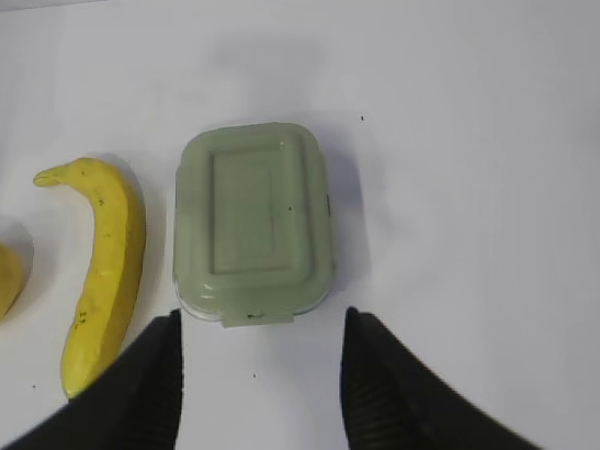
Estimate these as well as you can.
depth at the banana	38.0 cm
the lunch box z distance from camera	35.9 cm
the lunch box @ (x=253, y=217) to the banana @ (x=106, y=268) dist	11.1 cm
